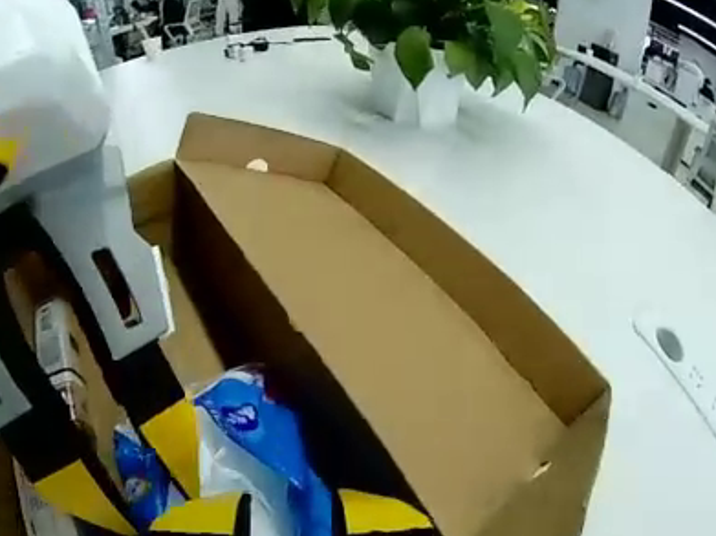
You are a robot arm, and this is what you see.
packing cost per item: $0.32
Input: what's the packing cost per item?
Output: $0.32 per item
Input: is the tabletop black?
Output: no, the tabletop is white.
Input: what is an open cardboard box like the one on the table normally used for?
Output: holding or shipping things
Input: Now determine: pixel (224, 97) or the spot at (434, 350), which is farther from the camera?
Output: Pixel (224, 97).
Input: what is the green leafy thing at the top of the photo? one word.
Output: plant
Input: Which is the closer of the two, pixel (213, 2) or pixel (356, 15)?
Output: Pixel (356, 15).
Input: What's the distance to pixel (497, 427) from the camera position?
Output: About 16.1 cm.
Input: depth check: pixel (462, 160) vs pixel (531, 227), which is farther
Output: Pixel (462, 160).
